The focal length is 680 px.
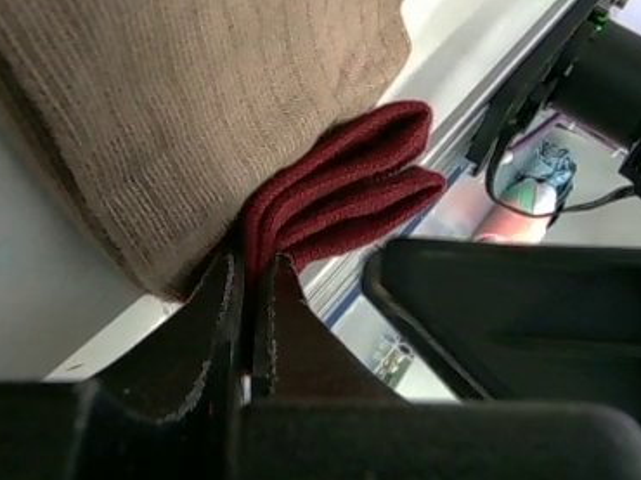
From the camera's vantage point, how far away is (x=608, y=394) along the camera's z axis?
0.565ft

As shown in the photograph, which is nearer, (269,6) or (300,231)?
(269,6)

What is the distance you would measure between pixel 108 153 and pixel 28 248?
0.019 m

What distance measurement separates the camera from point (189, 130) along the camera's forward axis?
0.107m

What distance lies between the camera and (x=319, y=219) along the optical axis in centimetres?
15.3

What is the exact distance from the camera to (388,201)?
0.162 metres

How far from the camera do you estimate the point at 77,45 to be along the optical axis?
7.6 cm

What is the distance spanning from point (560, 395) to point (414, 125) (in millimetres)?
76

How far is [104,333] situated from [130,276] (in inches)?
0.87

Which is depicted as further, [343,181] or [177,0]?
[343,181]

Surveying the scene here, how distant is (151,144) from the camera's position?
0.331ft

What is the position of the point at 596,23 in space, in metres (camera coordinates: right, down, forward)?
(0.163, -0.128, 0.397)

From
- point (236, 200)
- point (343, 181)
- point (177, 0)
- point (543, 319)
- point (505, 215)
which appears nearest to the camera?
point (177, 0)

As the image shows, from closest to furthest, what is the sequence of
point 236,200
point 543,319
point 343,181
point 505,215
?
point 236,200 < point 343,181 < point 543,319 < point 505,215

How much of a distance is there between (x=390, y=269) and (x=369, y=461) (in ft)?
0.480

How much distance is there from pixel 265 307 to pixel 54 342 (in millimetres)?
42

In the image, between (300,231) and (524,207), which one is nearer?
(300,231)

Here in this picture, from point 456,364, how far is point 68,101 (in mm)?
124

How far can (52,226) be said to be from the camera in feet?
0.323

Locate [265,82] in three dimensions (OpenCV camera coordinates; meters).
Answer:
(-0.010, -0.028, 0.118)

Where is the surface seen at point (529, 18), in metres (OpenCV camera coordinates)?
(0.100, -0.106, 0.321)

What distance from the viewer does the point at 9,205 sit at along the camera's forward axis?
87 millimetres

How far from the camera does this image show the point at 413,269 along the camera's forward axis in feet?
0.583
